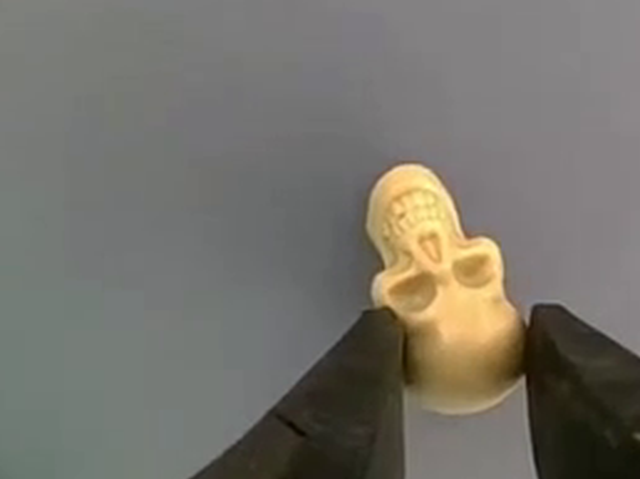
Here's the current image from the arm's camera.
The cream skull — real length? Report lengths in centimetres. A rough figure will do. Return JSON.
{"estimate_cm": 4}

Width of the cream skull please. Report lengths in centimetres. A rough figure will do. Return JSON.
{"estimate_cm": 2}

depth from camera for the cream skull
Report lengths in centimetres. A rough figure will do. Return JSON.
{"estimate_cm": 11}

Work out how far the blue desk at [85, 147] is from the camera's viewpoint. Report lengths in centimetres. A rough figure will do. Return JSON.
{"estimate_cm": 11}

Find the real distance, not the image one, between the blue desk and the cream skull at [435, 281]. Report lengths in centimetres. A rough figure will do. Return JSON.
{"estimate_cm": 5}

